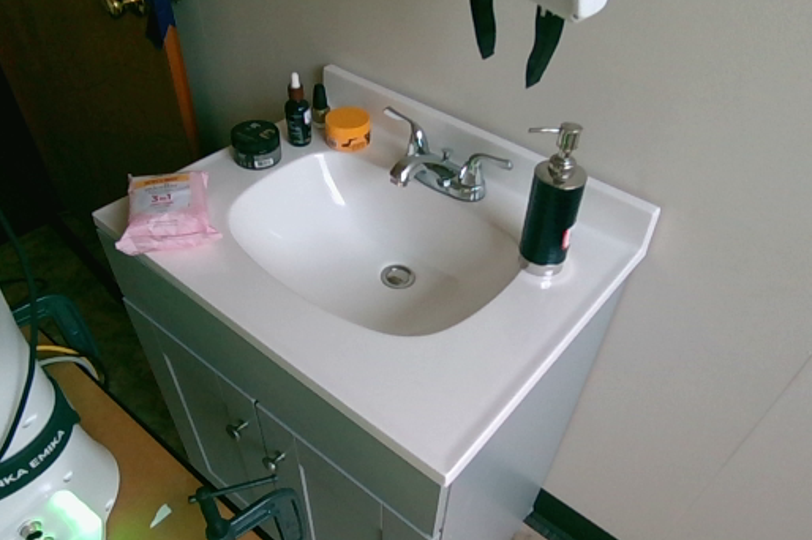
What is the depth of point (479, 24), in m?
0.668
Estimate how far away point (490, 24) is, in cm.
67.9
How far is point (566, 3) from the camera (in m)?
0.547
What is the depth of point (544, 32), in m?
0.596
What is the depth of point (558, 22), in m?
0.592
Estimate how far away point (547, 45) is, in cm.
60.9
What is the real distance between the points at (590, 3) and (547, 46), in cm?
7.7
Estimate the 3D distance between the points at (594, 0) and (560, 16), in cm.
4.7
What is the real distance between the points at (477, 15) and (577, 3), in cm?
15.3
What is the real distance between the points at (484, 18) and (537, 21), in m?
0.091
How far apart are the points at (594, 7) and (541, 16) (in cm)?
6.0
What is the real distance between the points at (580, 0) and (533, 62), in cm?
10.2
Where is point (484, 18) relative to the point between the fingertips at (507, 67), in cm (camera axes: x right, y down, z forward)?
-2.8, -4.7, -1.5
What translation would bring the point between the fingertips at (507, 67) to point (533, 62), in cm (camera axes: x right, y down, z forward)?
1.7, 1.5, -5.2
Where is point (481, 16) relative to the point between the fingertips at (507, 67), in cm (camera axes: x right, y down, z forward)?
-3.2, -4.7, -1.9
